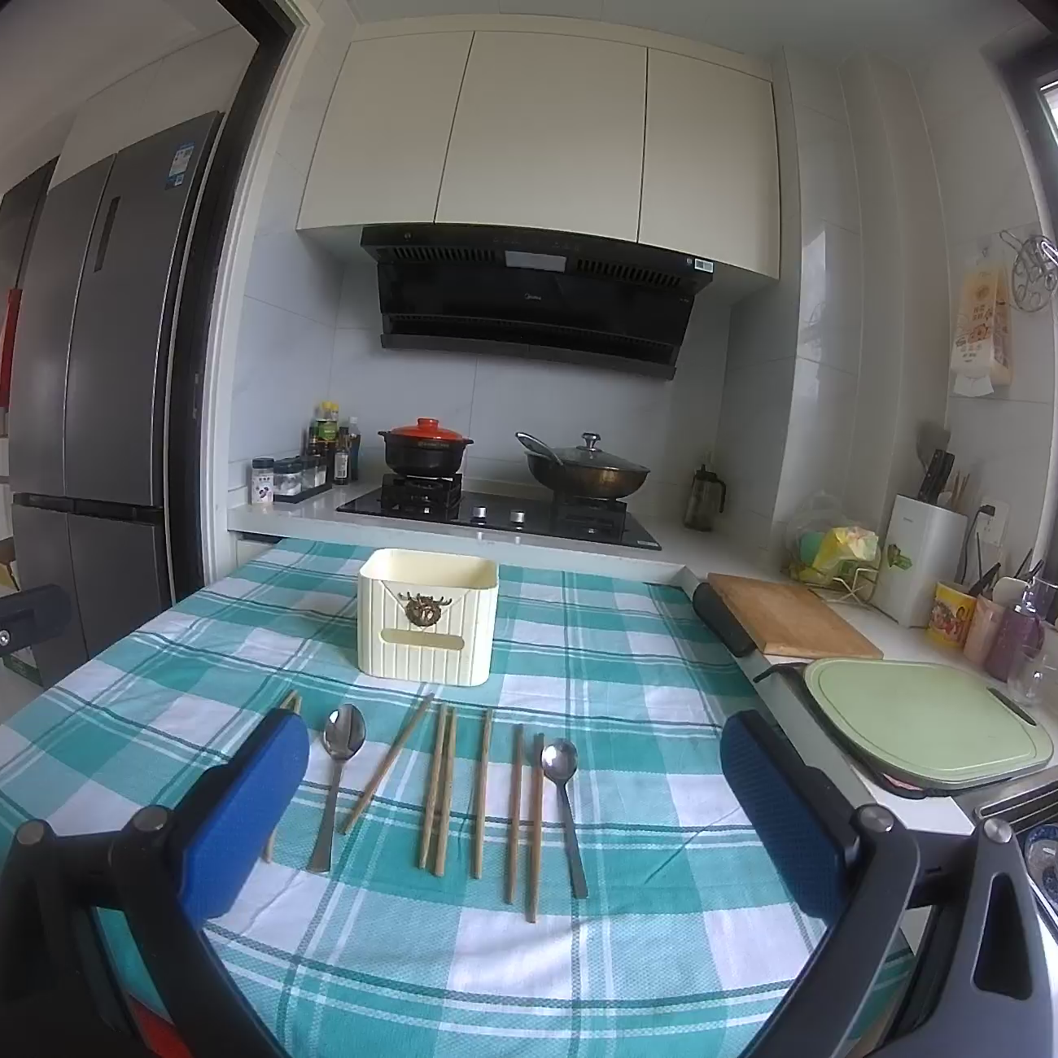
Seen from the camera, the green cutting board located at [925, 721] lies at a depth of 41.3 cm.
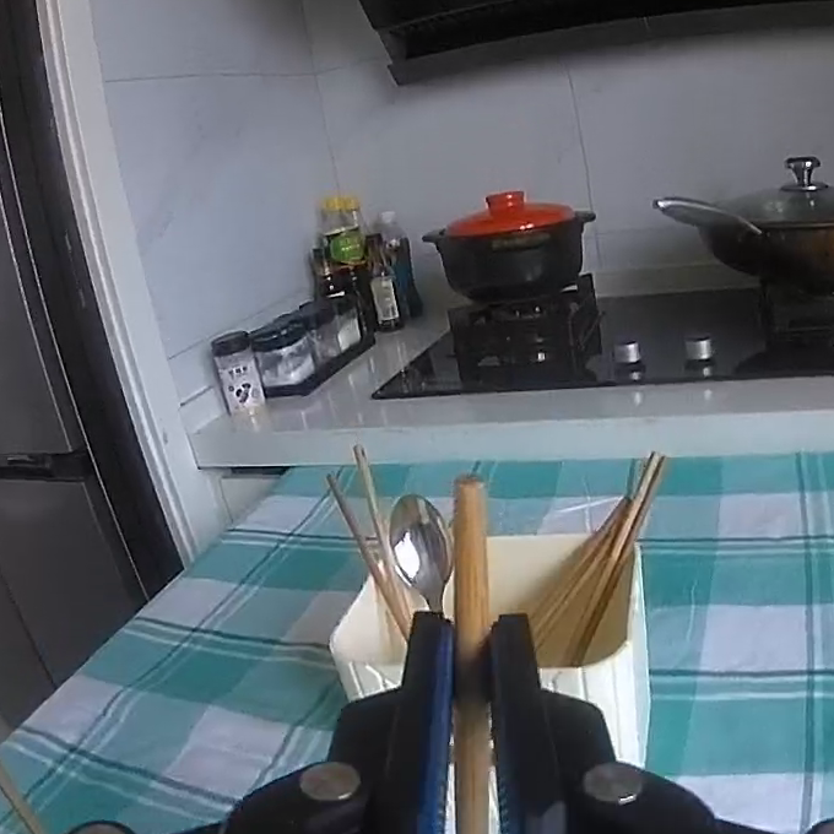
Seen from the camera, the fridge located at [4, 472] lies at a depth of 113.6 cm.
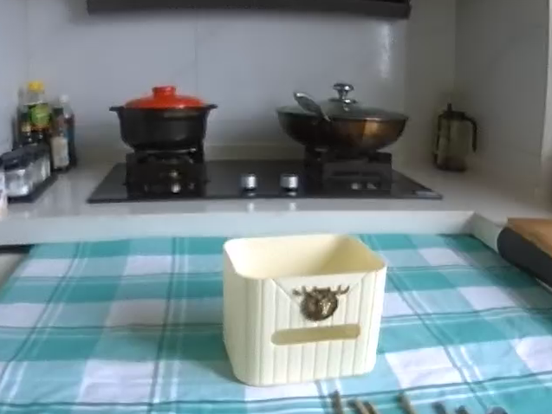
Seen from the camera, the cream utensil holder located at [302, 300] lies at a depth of 53.1 cm.
